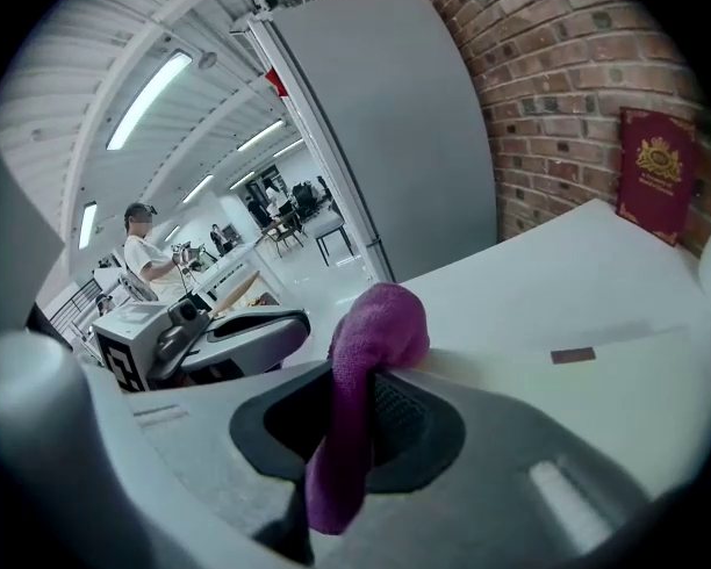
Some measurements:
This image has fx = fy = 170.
- the spot at pixel (347, 211) depth: 20.5 inches
- the spot at pixel (370, 383) camera range: 3.6 inches
- distance from the spot at pixel (347, 211) to the spot at pixel (278, 151): 176.3 inches
- depth at the spot at pixel (358, 375): 3.5 inches
